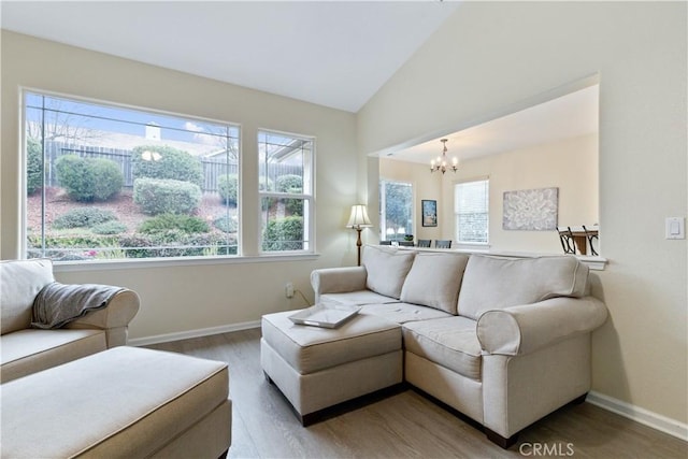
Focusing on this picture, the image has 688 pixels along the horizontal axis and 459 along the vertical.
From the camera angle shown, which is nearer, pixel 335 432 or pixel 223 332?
pixel 335 432

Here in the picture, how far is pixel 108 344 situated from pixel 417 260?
239 cm

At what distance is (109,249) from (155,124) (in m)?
1.29

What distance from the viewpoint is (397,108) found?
12.1 ft

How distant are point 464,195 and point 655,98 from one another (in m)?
4.71

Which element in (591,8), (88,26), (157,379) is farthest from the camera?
(88,26)

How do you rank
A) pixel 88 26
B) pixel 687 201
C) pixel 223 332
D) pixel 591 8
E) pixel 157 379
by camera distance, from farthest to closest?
pixel 223 332
pixel 88 26
pixel 591 8
pixel 687 201
pixel 157 379

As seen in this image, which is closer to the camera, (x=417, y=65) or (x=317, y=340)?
(x=317, y=340)

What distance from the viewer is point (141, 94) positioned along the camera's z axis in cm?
300

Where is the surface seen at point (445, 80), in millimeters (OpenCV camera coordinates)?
(986, -1451, 3064)

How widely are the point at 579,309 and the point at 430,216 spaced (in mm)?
4921

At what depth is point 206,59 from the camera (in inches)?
120

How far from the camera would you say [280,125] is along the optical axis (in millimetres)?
3746

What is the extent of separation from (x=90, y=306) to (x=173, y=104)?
82.9 inches

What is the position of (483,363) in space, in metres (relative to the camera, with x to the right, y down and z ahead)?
(0.72, 0.70, 1.64)

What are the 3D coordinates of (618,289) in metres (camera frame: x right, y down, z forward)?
(1.67, 0.37, 1.91)

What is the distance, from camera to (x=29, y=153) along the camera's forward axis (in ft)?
8.61

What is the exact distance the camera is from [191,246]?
3.31 m

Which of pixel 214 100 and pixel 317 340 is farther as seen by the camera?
pixel 214 100

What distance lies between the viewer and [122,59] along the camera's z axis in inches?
114

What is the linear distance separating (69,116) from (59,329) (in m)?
1.93

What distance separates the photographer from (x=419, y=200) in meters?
6.49

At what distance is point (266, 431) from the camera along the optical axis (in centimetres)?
171
